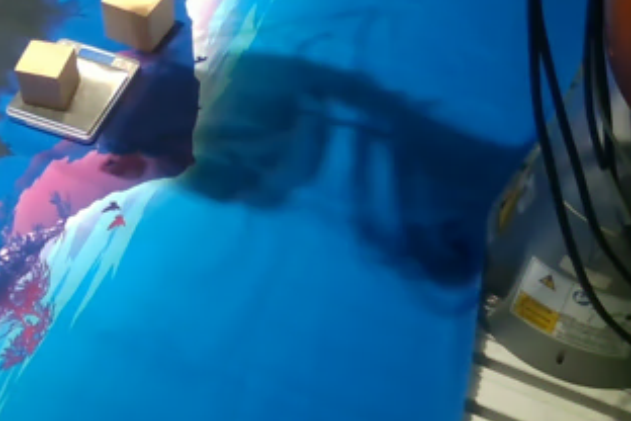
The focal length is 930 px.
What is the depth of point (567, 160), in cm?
68.5
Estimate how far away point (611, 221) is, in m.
0.662
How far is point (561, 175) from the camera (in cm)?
68.7
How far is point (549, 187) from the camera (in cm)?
69.7
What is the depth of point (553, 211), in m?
0.698
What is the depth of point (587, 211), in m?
0.672
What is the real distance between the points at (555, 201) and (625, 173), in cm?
5.5
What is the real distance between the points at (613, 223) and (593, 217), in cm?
1.4
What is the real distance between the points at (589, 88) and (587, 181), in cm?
7.0
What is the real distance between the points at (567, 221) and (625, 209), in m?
0.044
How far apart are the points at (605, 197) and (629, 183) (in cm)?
1.9
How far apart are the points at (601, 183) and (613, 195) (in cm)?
1.2
